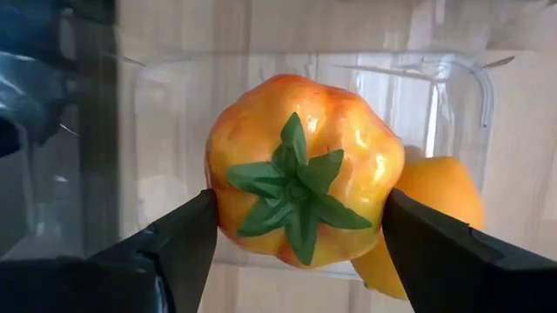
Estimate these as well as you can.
Q1. How far away does the orange-yellow pepper @ 305,165 sit from the point where this was shot? Use a full sentence.
A1. From where the picture was taken, the orange-yellow pepper @ 305,165 is about 3.6 inches away.

Q2. Find the distance between the spot at 180,140 and the camera. Use a full sentence.
A2. The image puts the spot at 180,140 at a depth of 7.9 inches.

Q3. Can you tell how much farther the camera is from the spot at 264,188 than from the spot at 24,269? Use a full sentence.
A3. The spot at 264,188 is farther from the camera than the spot at 24,269 by 2.3 inches.

Q4. Estimate the real-world distance between the spot at 472,122 and the spot at 336,299. Use a full sentence.
A4. The distance separating the spot at 472,122 and the spot at 336,299 is roughly 5.7 inches.

Q5. ok so the spot at 472,122 and the spot at 169,91, which one is further away from the camera in this shot
Use a full sentence.
A5. Of the spot at 472,122 and the spot at 169,91, the one with the larger depth is the spot at 169,91.

Q6. Where along the depth axis is the spot at 336,299, counting from the camera? Use a full sentence.
A6. The spot at 336,299 has a depth from the camera of 7.7 inches.

Q7. Estimate the distance that separates the spot at 169,91 and the orange-yellow pepper @ 305,165. Use a full sentence.
A7. The Euclidean distance from the spot at 169,91 to the orange-yellow pepper @ 305,165 measures 5.8 inches.

